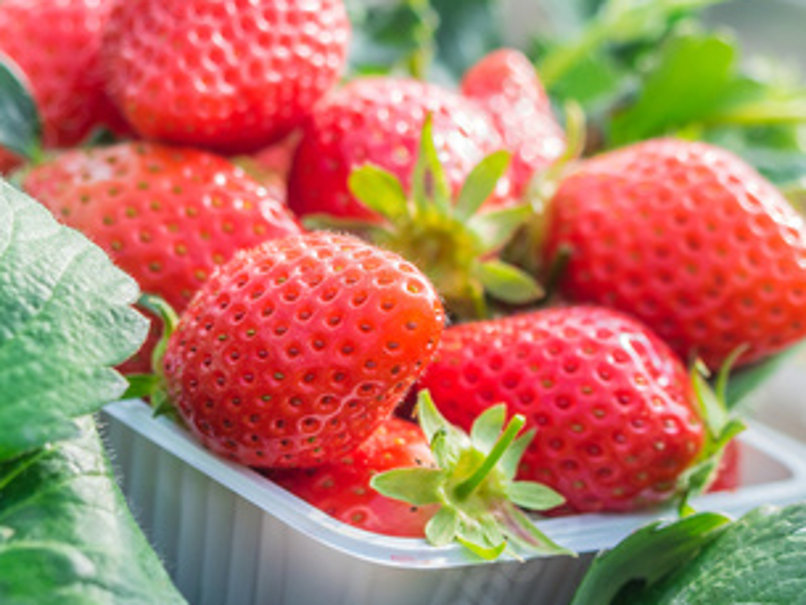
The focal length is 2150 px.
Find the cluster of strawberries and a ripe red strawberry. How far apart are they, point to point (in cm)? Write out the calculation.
Cluster of strawberries: at (434, 207), depth ~ 34.5 cm
Ripe red strawberry: at (577, 400), depth ~ 33.0 cm
Difference in the image plane ~ 3.7 cm
Depth difference = 34.5 - 33.0 = 1.5 cm
Total distance = sqrt(difference in the image plane**2 + depth difference**2) = sqrt(3.7**2 + 1.5**2) = 4.0 cm
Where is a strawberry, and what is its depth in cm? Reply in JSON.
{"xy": [691, 249], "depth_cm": 35.6}
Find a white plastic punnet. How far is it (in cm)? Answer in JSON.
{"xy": [395, 577], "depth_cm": 31.0}
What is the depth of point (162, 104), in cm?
35.3
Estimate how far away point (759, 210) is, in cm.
35.9
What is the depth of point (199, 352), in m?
0.316
